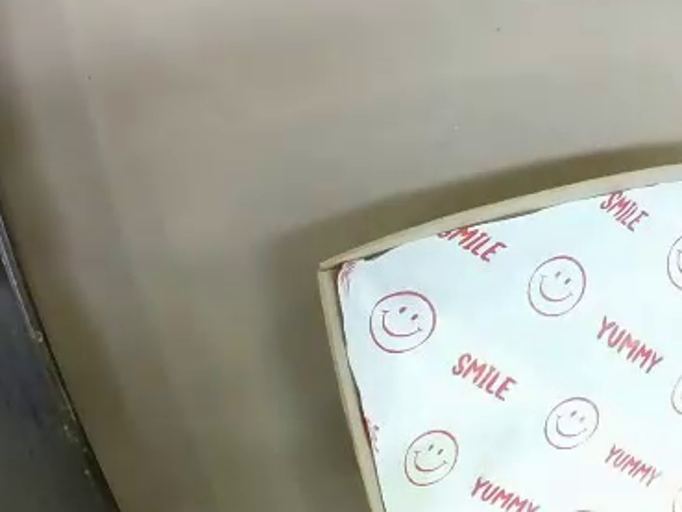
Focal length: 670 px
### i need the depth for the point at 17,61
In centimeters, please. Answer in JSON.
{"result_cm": 15.5}

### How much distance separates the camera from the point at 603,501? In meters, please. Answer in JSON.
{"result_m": 0.199}

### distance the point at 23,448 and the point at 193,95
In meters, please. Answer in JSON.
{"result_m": 0.111}

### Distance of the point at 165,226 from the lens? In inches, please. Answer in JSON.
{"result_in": 6.6}

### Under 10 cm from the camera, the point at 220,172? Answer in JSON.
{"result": false}

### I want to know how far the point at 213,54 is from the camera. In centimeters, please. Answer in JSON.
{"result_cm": 16.0}

